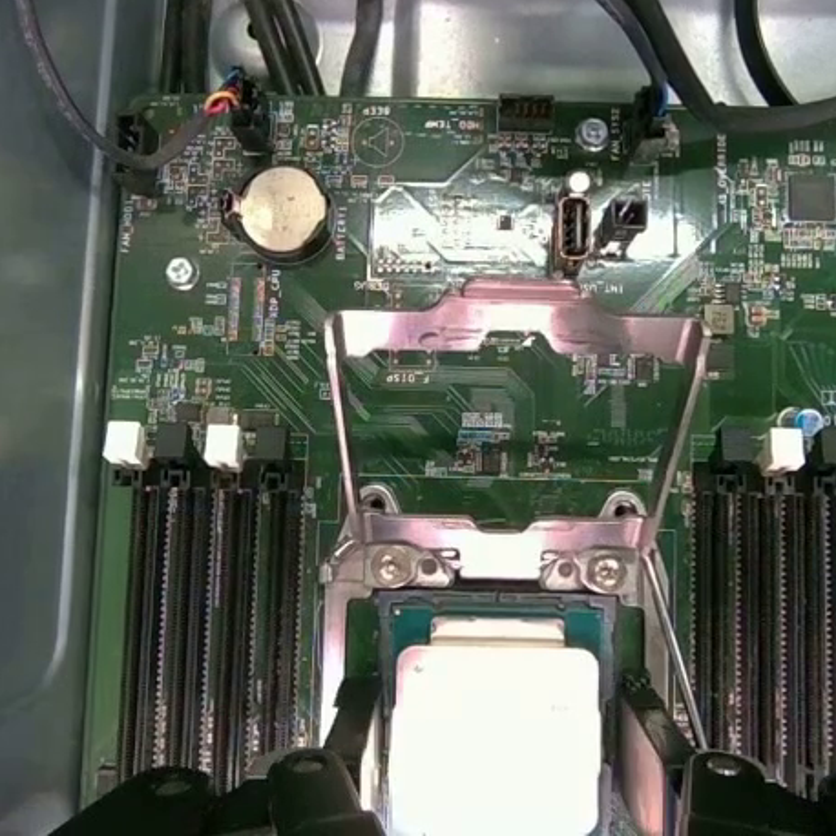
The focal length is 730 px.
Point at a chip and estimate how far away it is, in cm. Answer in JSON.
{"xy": [813, 198], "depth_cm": 16.8}
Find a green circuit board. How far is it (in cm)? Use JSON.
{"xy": [773, 229], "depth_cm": 16.8}
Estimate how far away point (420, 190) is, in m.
0.169
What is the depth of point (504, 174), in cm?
17.0
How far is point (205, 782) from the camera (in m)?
0.098
